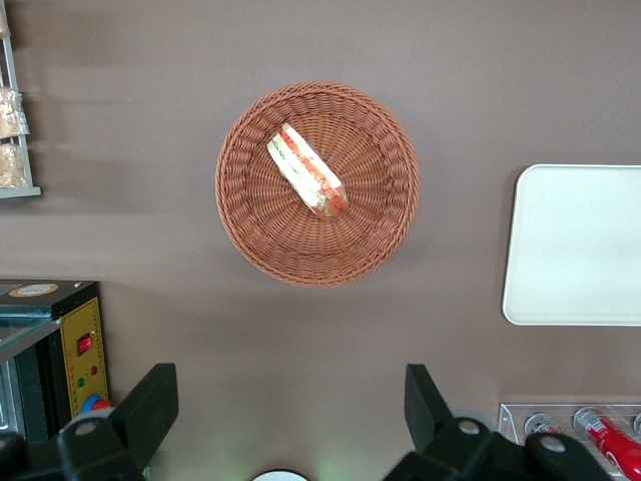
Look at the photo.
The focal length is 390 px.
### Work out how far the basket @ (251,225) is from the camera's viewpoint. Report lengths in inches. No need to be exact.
~24 inches.

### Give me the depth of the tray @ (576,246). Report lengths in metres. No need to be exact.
~0.63 metres.

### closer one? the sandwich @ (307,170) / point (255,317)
The sandwich @ (307,170).

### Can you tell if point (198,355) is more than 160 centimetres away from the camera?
Nope.

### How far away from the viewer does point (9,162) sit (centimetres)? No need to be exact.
~58 centimetres.

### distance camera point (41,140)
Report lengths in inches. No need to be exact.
~24 inches.

